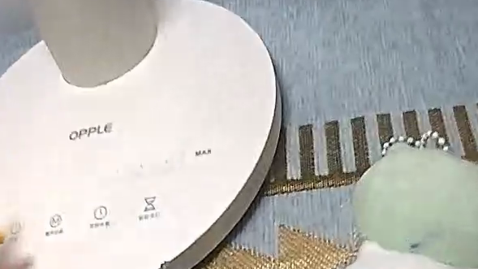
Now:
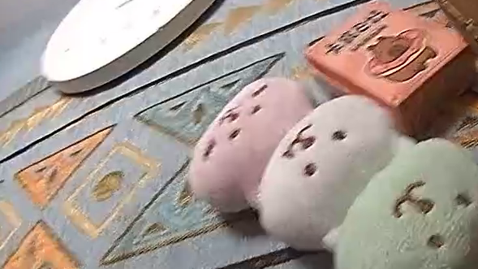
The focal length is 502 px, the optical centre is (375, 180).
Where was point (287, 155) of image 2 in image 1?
out of view
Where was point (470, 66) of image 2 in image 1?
out of view
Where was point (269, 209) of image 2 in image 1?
out of view
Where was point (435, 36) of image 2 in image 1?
out of view
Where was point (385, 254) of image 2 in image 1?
out of view
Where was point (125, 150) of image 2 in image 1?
out of view
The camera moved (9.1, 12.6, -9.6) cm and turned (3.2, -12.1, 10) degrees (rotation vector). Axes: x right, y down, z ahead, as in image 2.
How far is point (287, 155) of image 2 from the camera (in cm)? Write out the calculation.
In image 1: out of view, so can't triangulate
Depth by eye ≈ 14.6 cm
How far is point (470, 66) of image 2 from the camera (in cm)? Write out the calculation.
In image 1: out of view, so can't triangulate
Depth by eye ≈ 17.4 cm
